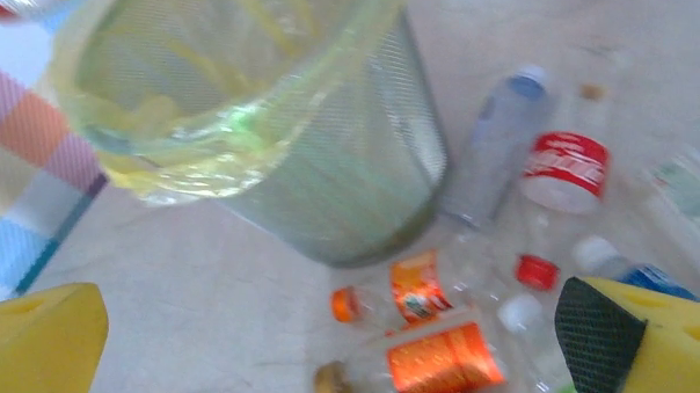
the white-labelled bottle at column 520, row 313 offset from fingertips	14.6 cm right; 20.0 cm down; 17.8 cm forward
